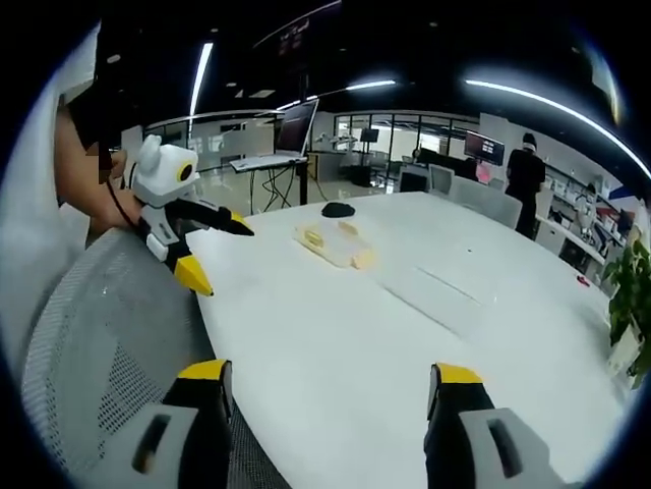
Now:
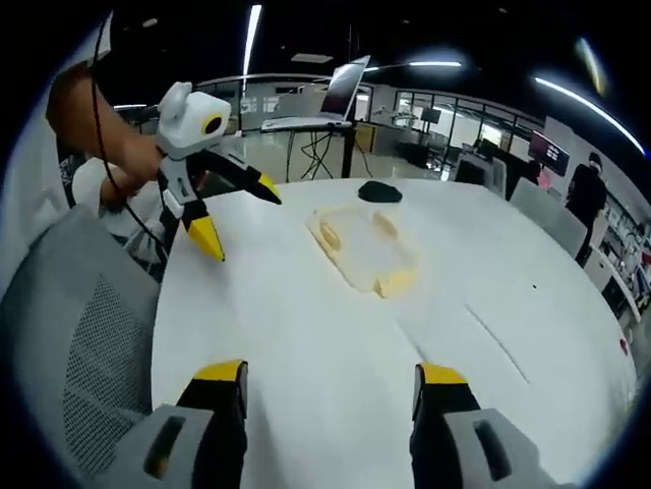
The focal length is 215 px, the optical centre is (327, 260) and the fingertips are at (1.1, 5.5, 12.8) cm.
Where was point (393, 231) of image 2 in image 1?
[355, 231]
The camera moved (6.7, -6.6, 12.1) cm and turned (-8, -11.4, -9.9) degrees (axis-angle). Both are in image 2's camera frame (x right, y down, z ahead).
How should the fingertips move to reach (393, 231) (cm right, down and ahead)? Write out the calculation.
In image 1: (355, 231)
Lens distortion: small
Corrected for the turn = (355, 231) rotated by (8, 11.4, 9.9) degrees = (409, 207)
Parallax in y = 207 - 231 = -24 px
Pixels from centre = 207 - 260 = -53 px
Depth = (focal length * move down - pixels from centre * move ahead) / parallax = (215 * (-6.6) - (-53) * 12.1) / (-24) = (-1419 - (-641.3)) / (-24) = -777.7 / (-24) = 32.4 cm
Right of the camera ≈ 10.3 cm
Down from the camera ≈ -4.5 cm
From the fingertips = (right, down, depth) - fingertips = (10.3, -4.5, 32.4) - (1.1, 5.5, 12.8) = (9.2, -10.0, 19.6) cm
Between the fingers? no
